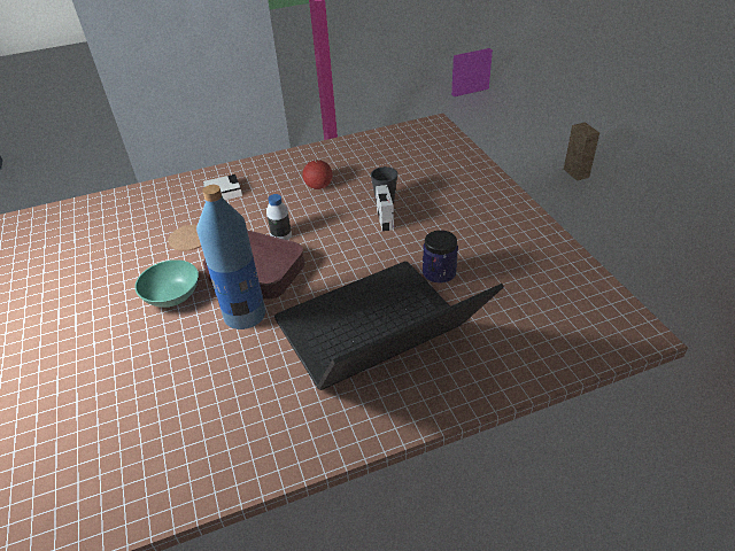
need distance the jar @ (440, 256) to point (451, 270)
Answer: 0.05 m
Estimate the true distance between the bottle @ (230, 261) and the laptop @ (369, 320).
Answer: 0.30 m
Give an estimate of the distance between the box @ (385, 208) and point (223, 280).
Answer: 0.44 m
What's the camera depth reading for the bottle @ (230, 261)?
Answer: 1.10 m
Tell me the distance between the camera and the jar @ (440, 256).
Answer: 1.24 m
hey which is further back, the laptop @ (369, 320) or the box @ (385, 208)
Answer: the box
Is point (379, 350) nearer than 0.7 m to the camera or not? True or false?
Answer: false
